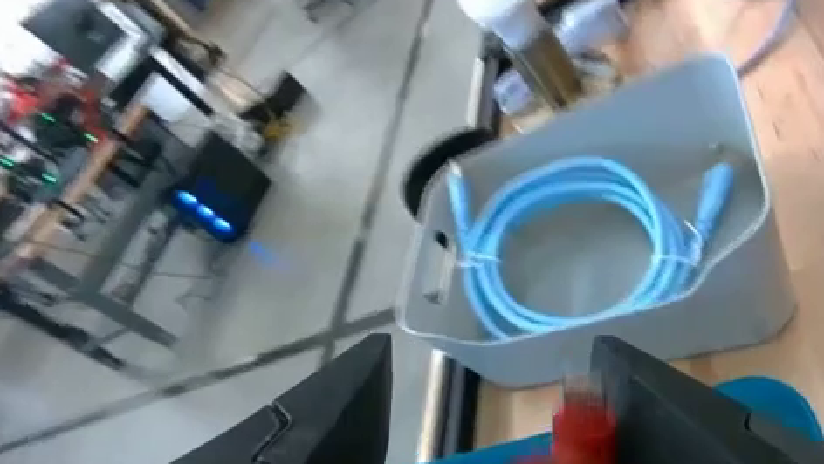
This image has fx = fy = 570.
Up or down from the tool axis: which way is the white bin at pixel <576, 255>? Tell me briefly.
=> Move the gripper down.
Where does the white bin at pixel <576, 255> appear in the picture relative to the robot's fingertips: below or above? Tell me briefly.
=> The white bin at pixel <576, 255> appears above the robot's fingertips in the picture.
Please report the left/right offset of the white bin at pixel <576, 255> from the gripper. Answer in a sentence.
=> Centering the tool tip on the white bin at pixel <576, 255> calls for a sideways translation of 0.073 m to the right.
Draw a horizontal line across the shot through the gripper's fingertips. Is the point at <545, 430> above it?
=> No.
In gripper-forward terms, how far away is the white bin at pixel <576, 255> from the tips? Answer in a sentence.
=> Along the gripper's pointing direction, the white bin at pixel <576, 255> lies ahead of the fingertips by 0.262 m.
